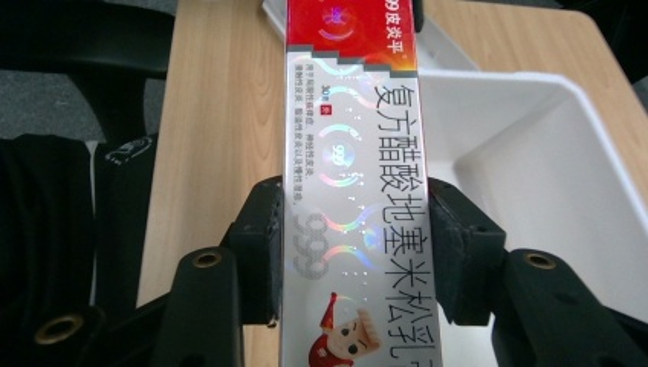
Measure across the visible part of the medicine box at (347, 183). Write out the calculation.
True size: about 4.0 cm
Edges: (283, 183), (427, 183)
Size in the image = 427 - 283 = 144 px
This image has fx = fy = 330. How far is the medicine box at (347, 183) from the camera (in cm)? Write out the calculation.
Distance = focal length * true size / size in the image = 330 * 4.0 / 144 = 9.2 cm
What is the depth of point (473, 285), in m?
0.074
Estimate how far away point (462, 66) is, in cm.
39.2
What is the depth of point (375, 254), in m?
0.088
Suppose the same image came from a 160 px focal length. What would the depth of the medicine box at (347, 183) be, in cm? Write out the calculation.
Distance = focal length * true size / size in the image = 160 * 4.0 / 144 = 4.4 cm
